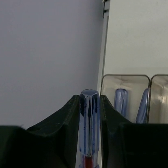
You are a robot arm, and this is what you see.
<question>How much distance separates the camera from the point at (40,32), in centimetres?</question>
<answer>Roughly 27.4cm.</answer>
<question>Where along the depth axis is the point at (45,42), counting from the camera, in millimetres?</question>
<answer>Roughly 281mm.</answer>
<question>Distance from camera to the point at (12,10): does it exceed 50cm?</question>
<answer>No.</answer>
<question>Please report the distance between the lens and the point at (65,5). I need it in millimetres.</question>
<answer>Roughly 314mm.</answer>
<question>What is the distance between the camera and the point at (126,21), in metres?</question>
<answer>Roughly 0.309m.</answer>
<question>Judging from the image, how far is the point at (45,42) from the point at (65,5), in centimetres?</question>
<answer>Roughly 9.5cm.</answer>
